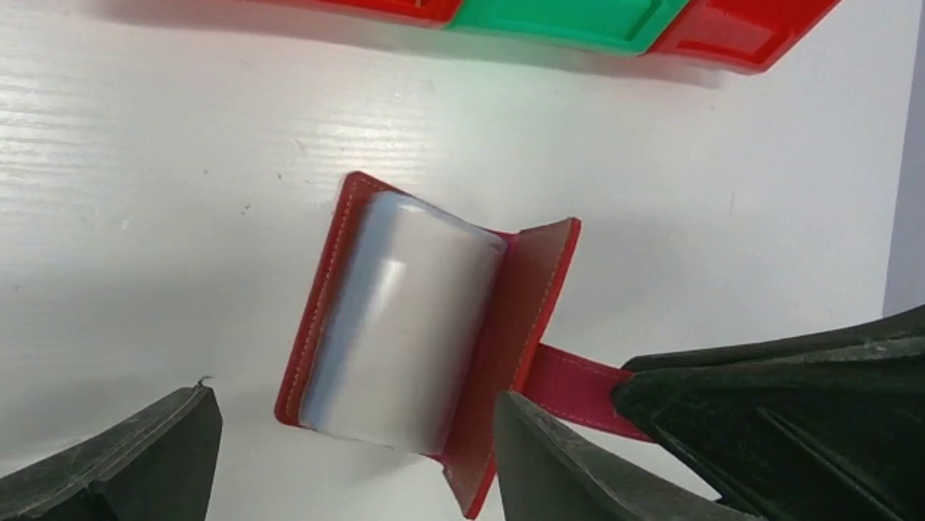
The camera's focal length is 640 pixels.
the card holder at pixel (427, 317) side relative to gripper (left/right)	Right
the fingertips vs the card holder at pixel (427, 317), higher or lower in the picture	Lower
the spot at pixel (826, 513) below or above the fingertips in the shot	Below
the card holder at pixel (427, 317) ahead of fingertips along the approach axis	3.4 inches
